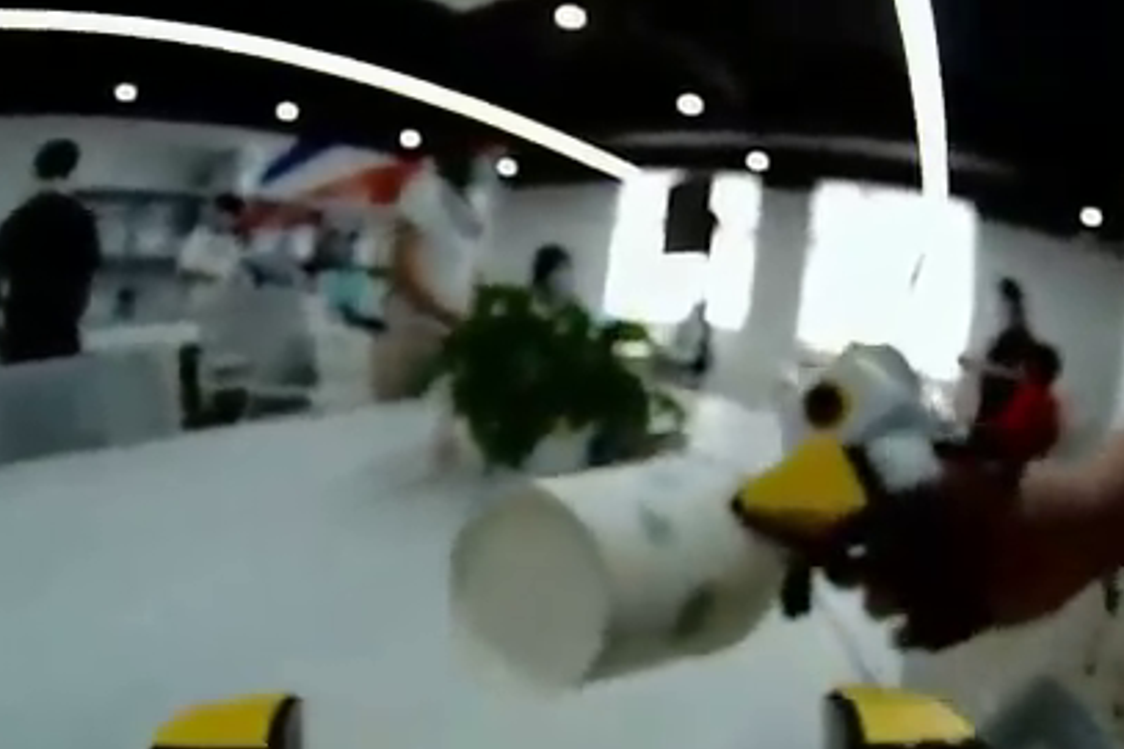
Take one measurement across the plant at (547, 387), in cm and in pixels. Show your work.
Physical span ≈ 36.6 cm
Opposite edges: (441, 354), (667, 426)
Span in the image = sqrt((667 - 441)^2 + (426 - 354)^2) = 237 px
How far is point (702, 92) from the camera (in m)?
3.967
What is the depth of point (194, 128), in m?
3.849
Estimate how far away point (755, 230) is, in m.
5.140
